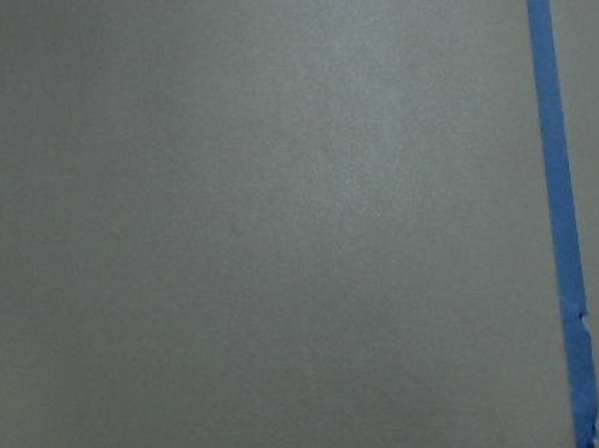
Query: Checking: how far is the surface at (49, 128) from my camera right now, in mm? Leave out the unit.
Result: 259
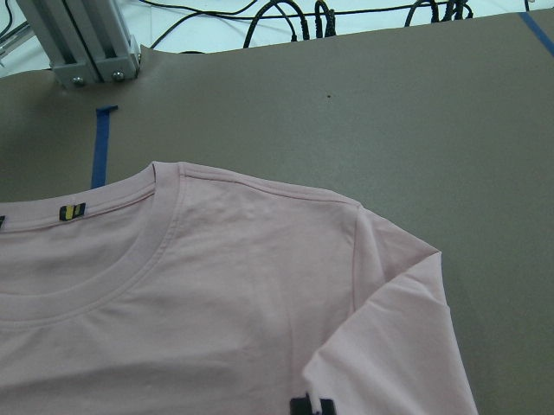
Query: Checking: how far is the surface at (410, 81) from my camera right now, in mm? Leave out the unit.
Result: 345
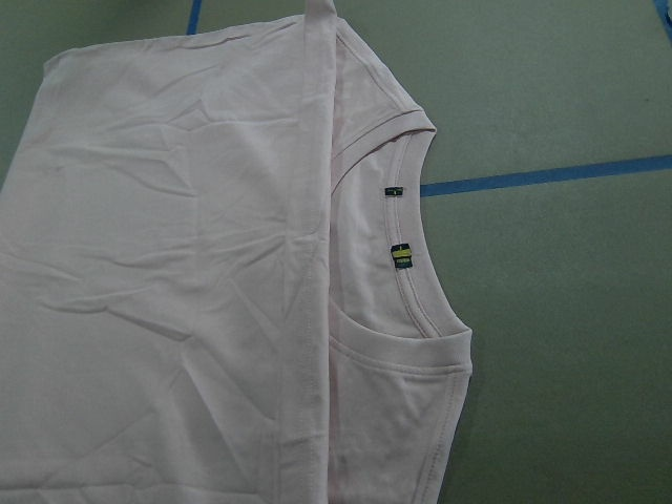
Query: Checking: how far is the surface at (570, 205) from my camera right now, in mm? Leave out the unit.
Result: 307
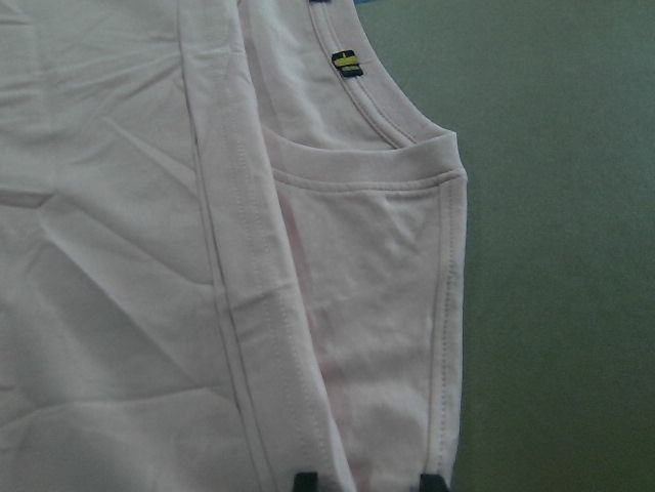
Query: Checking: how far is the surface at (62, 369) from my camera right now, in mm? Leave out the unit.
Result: 173
